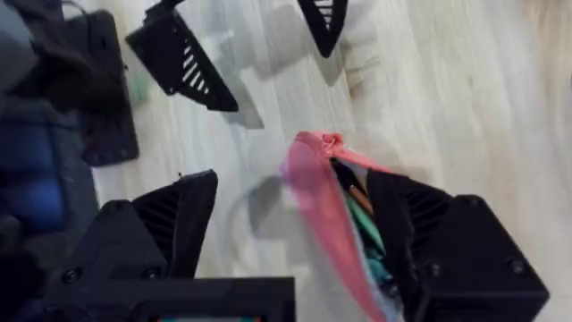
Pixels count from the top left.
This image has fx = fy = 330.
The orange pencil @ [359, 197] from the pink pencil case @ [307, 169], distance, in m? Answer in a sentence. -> The 3D distance between the orange pencil @ [359, 197] and the pink pencil case @ [307, 169] comes to 0.073m.
